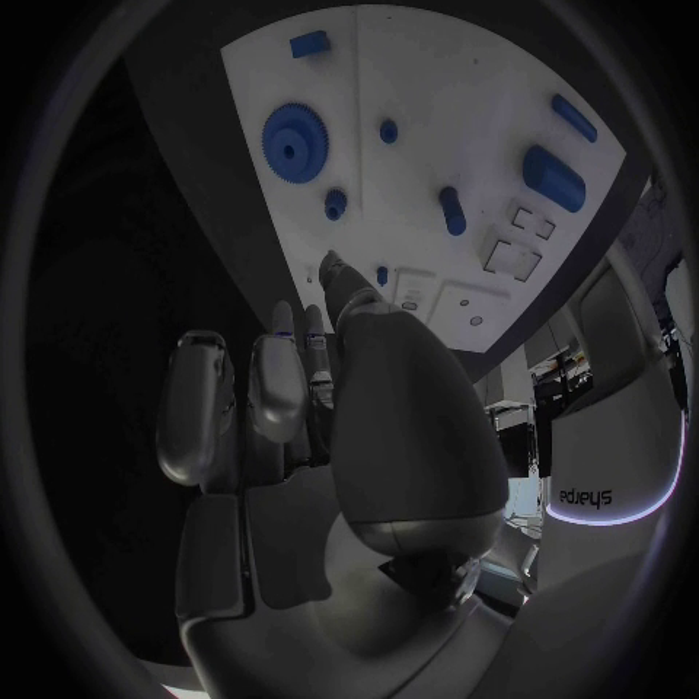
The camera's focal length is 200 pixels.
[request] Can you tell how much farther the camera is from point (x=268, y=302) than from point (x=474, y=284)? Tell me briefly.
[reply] Something like 12.5 cm.
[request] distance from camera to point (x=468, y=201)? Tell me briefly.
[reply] Point (x=468, y=201) sits about 14.4 cm away.
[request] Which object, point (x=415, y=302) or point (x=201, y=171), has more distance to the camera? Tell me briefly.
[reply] Probably point (x=415, y=302).
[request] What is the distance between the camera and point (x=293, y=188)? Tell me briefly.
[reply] Estimated at 17.8 cm.
